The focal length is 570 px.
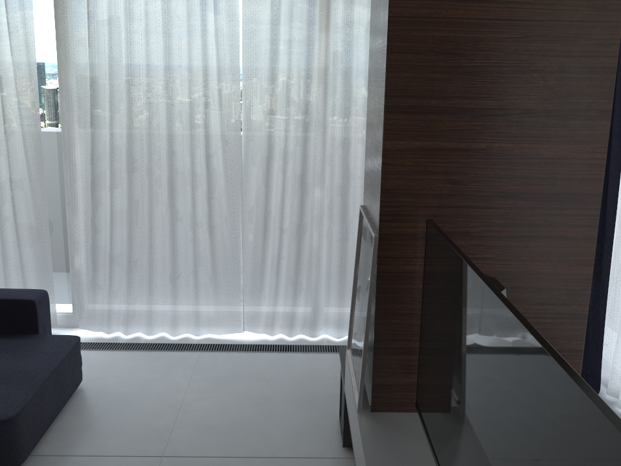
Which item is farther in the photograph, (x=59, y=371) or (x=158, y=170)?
(x=158, y=170)

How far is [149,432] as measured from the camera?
294 cm

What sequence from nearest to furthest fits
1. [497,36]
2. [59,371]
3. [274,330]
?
[497,36], [59,371], [274,330]

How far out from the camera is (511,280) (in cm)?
212

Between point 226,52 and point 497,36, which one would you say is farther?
point 226,52

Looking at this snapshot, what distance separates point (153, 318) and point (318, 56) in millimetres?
2063

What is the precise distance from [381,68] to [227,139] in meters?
1.81

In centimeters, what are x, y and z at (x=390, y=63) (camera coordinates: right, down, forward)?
(27, -57, 191)

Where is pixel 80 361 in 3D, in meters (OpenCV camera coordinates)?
(-1.30, 0.72, 3.29)

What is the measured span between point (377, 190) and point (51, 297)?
2.79 m

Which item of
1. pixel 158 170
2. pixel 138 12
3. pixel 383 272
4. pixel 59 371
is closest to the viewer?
pixel 383 272

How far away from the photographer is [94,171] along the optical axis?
11.9 feet

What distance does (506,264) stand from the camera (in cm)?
211

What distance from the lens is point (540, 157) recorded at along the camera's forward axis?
6.58 ft

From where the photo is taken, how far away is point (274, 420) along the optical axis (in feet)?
10.1

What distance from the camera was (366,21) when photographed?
11.3ft

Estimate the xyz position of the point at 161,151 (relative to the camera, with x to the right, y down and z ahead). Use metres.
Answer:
(-0.97, -0.53, 3.69)

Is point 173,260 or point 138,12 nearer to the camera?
point 138,12

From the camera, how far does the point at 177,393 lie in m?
3.29

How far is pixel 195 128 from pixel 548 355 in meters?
2.96

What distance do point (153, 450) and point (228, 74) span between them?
2.17m

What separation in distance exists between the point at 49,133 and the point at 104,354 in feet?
4.90

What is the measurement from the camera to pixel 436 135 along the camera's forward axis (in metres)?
1.98
